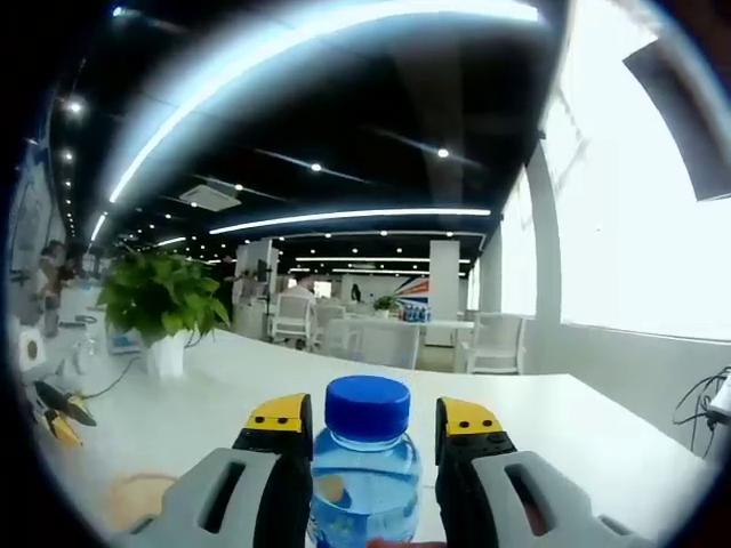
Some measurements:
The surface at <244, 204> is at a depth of 12.5 feet.
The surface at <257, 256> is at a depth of 14.8 feet.
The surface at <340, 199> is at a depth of 12.4 feet.
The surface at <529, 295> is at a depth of 7.9 feet.
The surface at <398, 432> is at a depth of 0.3 feet.
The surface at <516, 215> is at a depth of 9.9 feet.
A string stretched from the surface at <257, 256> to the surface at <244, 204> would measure 3.7 feet.
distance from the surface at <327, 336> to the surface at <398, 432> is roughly 3.4 feet
